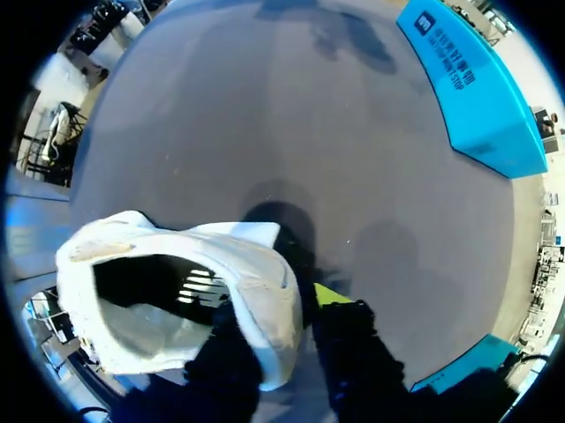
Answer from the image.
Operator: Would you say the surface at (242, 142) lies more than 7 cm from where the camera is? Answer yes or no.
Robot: yes
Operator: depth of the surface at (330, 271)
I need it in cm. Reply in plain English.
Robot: The distance between the lens and the surface at (330, 271) is 16.8 cm.
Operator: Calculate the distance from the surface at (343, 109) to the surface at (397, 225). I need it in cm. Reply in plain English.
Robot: In the real scene, the surface at (343, 109) and the surface at (397, 225) are separated by 13.6 cm, point to point.
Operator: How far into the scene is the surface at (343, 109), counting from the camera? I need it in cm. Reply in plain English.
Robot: The z-distance from the camera to the surface at (343, 109) is 17.2 cm.
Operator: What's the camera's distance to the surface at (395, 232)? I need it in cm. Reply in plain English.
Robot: The estimated depth of the surface at (395, 232) from the camera is 17.3 cm.
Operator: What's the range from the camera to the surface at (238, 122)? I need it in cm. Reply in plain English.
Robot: The estimated depth of the surface at (238, 122) from the camera is 16.4 cm.
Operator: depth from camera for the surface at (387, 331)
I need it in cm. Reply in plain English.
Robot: Measured from the camera, the surface at (387, 331) is 17.2 cm away.
